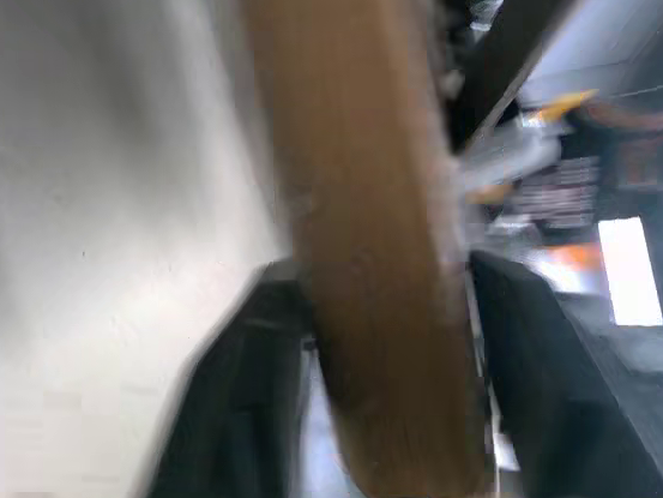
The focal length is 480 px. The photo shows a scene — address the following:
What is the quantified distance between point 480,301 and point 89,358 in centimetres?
11.0

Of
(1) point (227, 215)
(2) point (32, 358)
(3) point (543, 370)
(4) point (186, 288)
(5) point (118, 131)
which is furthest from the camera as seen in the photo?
(1) point (227, 215)

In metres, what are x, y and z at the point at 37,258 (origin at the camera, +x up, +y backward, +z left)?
(-0.002, -0.121, 0.074)

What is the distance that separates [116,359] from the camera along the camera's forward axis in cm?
14.4

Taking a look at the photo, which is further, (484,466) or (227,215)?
(227,215)

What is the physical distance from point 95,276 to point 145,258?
0.022 m

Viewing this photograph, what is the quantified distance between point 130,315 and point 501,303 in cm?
11.8

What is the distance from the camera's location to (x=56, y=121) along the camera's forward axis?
0.128 m

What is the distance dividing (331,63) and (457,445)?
0.209 ft

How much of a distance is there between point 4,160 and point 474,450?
4.73 inches

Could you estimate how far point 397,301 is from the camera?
0.072 m

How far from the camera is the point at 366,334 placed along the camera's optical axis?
0.075 meters

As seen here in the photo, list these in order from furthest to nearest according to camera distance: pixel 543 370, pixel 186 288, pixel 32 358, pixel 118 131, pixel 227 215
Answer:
pixel 227 215 → pixel 186 288 → pixel 118 131 → pixel 32 358 → pixel 543 370

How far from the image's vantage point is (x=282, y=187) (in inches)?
2.83

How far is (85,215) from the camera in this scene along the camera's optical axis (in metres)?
0.136

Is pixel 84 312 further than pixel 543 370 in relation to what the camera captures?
Yes

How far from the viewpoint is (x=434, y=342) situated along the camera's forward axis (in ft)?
0.240

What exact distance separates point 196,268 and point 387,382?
12.7 cm

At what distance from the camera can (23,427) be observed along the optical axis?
0.377 ft

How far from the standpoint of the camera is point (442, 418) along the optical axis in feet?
0.252

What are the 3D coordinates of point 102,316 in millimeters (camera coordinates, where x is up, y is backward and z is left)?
(-20, -140, 66)

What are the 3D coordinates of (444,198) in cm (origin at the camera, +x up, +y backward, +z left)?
(0.7, -6.9, -1.7)

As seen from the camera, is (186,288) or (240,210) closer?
(186,288)
